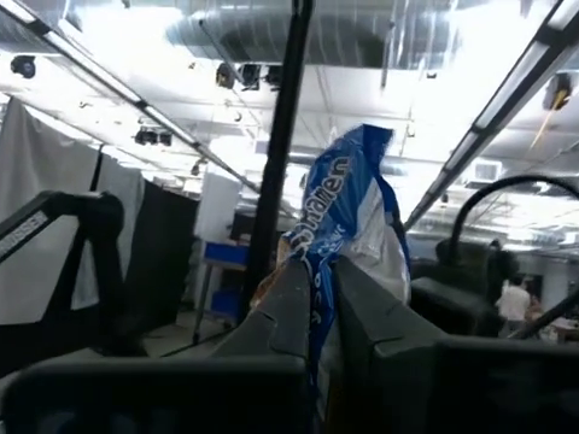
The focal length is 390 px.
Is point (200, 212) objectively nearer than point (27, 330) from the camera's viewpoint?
No

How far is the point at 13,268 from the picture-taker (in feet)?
7.077

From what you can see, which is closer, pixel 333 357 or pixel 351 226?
pixel 333 357

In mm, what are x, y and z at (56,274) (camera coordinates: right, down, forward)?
(-1535, 377, 2491)

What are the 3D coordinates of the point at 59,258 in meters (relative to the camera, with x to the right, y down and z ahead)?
(-1.516, 0.275, 2.502)

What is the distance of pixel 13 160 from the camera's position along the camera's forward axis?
181.5 cm

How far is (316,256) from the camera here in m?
0.100

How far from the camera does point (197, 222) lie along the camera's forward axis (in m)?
4.328

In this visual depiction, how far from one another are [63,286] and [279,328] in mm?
3058

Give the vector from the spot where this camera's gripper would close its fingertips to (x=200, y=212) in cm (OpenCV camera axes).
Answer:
(-99.8, -6.5, 424.7)

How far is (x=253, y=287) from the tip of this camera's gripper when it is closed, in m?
0.578

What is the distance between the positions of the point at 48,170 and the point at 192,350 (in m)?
2.351

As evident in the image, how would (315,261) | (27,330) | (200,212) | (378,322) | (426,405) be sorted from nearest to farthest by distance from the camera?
1. (426,405)
2. (378,322)
3. (315,261)
4. (27,330)
5. (200,212)

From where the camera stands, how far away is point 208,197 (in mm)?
4411

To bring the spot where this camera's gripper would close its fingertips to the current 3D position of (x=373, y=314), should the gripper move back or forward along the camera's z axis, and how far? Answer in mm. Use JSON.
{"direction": "back", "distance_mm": 36}

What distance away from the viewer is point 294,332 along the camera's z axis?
0.218ft

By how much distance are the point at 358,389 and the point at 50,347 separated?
10.473 feet

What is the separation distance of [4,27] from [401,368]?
3716mm

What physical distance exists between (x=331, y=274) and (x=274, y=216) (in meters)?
0.585

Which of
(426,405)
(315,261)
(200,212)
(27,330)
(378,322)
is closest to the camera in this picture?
(426,405)

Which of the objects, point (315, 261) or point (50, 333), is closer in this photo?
point (315, 261)

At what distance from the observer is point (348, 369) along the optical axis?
0.235ft

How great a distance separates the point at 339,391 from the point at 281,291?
2.2 centimetres

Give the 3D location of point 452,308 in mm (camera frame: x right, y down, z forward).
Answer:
(95, 53, 234)

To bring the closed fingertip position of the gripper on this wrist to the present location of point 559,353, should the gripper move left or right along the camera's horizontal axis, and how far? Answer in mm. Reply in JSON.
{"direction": "right", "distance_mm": 21}

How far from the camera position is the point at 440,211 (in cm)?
467.0

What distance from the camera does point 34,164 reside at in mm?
1941
